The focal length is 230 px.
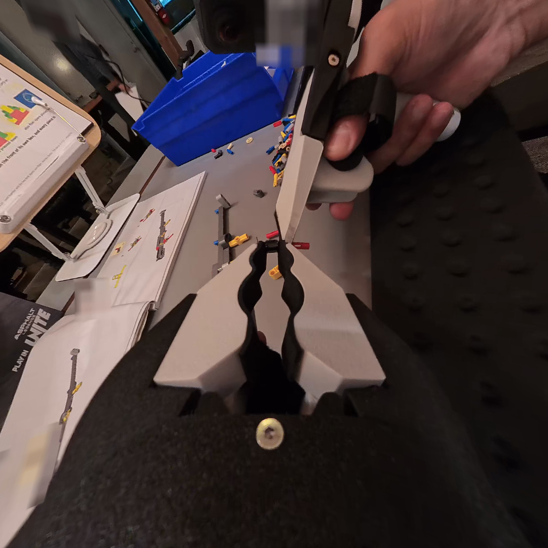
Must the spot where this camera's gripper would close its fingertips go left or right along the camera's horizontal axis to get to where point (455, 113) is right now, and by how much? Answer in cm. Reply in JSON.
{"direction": "right", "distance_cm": 13.2}

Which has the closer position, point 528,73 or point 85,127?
point 528,73

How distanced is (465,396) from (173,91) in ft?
2.35

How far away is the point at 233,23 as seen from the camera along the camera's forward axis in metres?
0.15

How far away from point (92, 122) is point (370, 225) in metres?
0.57

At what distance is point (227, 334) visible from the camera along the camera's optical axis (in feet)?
0.26

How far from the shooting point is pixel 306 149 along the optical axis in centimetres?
13.1

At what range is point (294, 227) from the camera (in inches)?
5.82

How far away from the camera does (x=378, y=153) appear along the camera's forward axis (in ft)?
0.56

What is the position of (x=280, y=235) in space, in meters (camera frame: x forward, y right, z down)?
(0.156, 0.005, -0.026)

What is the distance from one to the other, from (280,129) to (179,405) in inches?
16.49

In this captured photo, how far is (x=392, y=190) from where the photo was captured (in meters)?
0.18

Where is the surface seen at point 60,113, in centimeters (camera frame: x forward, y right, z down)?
(41.9, -38.9, -29.3)

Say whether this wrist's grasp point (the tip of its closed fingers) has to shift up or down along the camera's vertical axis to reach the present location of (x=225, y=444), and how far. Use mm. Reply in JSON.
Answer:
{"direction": "down", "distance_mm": 50}

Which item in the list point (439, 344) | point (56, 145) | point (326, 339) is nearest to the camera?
point (326, 339)

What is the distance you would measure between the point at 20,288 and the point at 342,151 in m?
4.01

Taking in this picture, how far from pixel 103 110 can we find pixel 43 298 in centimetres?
194.4

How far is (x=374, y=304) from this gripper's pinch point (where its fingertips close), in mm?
76

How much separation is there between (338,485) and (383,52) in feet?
0.61

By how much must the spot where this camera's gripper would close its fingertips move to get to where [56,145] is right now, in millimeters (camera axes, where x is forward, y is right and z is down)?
(248, -379, -210)

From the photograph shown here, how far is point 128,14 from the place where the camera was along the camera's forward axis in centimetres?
419.9

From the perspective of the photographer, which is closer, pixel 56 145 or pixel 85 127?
pixel 56 145

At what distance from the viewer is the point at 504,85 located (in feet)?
0.78

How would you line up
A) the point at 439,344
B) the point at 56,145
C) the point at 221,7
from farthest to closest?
the point at 56,145 > the point at 221,7 > the point at 439,344

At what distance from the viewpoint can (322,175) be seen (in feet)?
0.48

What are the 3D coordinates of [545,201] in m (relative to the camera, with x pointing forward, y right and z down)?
(0.132, 0.156, -0.042)

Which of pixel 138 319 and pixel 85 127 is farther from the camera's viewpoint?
pixel 85 127
